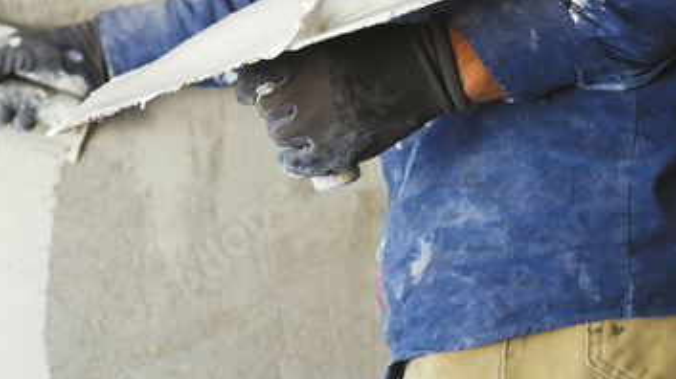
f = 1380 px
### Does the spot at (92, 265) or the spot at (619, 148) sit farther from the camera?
The spot at (92, 265).

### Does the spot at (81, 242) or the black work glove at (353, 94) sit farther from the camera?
The spot at (81, 242).

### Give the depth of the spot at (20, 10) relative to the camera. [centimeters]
139 cm.

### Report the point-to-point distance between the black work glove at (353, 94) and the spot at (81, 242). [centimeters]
52 cm.

